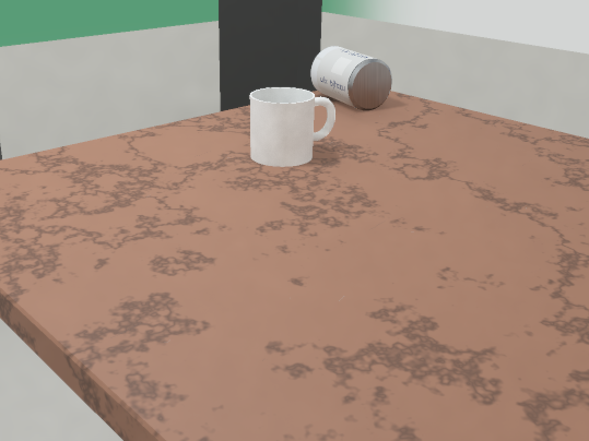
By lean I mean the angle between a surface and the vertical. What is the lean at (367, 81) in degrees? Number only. 0
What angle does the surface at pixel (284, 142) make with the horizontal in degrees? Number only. 89
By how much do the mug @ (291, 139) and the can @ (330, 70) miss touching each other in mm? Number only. 151
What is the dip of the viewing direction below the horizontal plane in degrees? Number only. 24
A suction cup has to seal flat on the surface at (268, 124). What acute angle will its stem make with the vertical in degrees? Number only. 89
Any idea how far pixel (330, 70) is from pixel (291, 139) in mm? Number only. 270
